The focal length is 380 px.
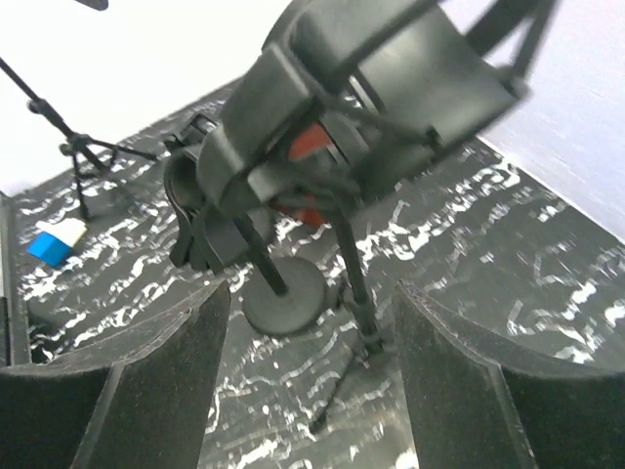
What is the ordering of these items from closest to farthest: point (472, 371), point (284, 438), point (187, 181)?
point (472, 371) < point (187, 181) < point (284, 438)

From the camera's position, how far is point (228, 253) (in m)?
0.304

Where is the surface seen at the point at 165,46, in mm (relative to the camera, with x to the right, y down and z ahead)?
(-281, -366, 723)

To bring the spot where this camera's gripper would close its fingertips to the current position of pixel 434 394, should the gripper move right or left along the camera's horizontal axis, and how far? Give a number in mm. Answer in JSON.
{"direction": "right", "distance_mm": 33}

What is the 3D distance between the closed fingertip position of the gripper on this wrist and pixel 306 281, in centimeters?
34.3

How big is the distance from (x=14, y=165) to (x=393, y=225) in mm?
729

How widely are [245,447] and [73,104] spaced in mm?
678

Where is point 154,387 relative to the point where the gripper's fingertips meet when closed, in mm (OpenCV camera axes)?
(-32, 12, -68)

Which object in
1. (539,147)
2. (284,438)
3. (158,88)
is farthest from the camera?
(158,88)

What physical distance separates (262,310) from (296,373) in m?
0.086

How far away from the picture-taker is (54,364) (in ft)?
0.228

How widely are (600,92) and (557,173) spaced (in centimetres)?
11.7

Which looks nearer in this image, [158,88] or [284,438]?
[284,438]

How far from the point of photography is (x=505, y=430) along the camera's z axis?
0.062 meters

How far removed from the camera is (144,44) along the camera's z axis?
2.304ft

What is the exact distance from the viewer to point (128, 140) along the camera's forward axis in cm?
74.8

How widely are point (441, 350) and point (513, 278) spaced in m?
0.406

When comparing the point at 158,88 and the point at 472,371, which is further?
the point at 158,88

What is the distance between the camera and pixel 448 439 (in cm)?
8.8

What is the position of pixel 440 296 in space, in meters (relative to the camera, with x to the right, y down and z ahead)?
(0.151, 0.068, 0.450)

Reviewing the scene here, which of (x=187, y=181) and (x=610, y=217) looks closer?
(x=187, y=181)

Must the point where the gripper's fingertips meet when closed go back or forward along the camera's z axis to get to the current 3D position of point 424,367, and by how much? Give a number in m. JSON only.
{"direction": "back", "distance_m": 0.042}

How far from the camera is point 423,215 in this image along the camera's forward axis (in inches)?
20.33

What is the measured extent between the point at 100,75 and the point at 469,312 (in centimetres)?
73.9

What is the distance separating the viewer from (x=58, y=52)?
647 mm

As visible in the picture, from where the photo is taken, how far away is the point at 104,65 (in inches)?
27.31

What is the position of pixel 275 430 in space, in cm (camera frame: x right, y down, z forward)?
(-4.0, 20.5, 40.7)
